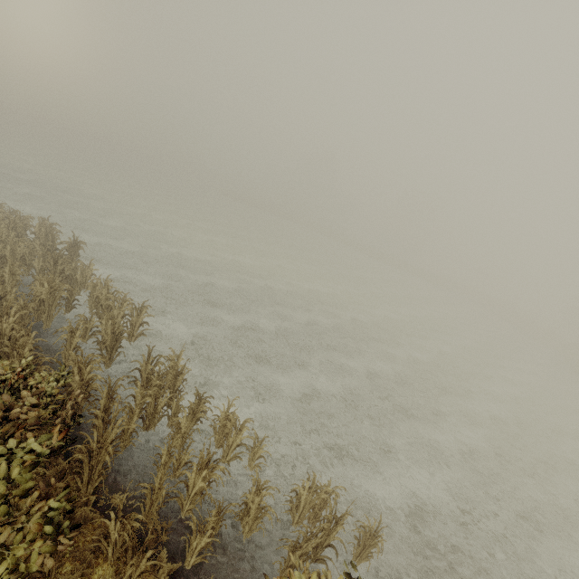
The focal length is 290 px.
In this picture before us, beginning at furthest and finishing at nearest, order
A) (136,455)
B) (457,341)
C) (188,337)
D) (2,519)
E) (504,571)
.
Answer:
(457,341) → (188,337) → (504,571) → (136,455) → (2,519)

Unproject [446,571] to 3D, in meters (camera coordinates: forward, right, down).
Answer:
(7.53, 4.08, 7.33)

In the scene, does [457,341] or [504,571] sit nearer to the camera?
[504,571]

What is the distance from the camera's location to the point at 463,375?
65.6 feet

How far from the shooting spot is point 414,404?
14.3 metres

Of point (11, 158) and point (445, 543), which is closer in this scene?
point (445, 543)

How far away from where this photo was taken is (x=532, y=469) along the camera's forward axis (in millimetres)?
12906

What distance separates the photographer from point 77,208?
23453 millimetres

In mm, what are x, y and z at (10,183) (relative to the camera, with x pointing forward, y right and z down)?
(23109, -22279, -8485)

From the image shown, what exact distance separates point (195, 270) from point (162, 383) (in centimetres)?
1334

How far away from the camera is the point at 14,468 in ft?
10.8

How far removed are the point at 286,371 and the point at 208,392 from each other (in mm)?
3878

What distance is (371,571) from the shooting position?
6.90 meters

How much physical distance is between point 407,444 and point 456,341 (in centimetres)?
1896

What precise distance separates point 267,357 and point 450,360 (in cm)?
1564

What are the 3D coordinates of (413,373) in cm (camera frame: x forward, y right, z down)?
(1752, 753, 506)

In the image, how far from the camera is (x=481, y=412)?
1612cm

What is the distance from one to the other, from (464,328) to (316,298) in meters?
19.8

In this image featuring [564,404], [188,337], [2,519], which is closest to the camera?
[2,519]

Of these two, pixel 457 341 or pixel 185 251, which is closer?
pixel 185 251

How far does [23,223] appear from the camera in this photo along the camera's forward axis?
1423 cm
